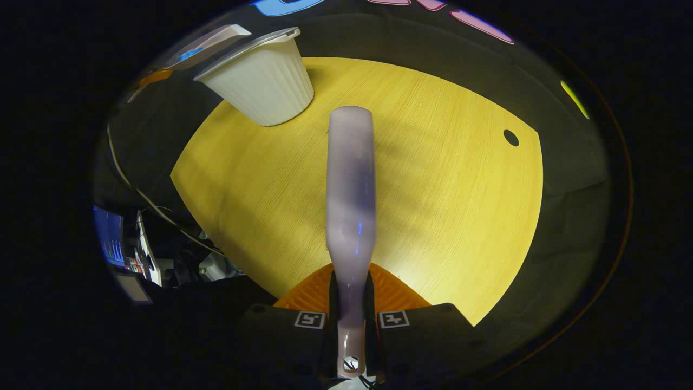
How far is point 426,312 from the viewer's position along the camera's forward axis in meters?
0.06

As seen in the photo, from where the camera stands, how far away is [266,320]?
56 mm

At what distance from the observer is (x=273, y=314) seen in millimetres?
61

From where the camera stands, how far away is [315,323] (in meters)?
0.06

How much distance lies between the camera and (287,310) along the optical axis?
66 millimetres

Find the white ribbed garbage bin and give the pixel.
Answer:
(260, 81)

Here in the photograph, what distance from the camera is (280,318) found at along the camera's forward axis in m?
0.06

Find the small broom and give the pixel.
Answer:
(351, 184)
